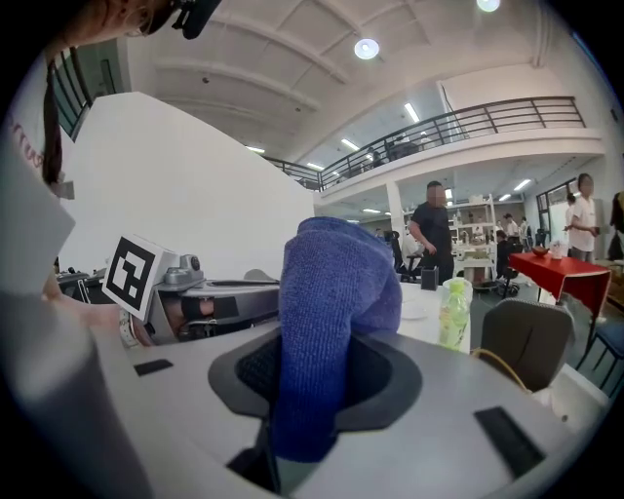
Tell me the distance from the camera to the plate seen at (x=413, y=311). ~0.51 m.
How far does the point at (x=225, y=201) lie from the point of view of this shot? ~1.68 m.
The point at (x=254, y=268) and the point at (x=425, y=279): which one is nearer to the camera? The point at (x=425, y=279).
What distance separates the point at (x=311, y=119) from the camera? ~4.61 m.
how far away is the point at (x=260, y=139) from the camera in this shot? ~5.55 m.
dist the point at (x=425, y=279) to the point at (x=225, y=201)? ~2.18 m.
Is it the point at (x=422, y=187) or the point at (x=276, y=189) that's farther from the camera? The point at (x=422, y=187).
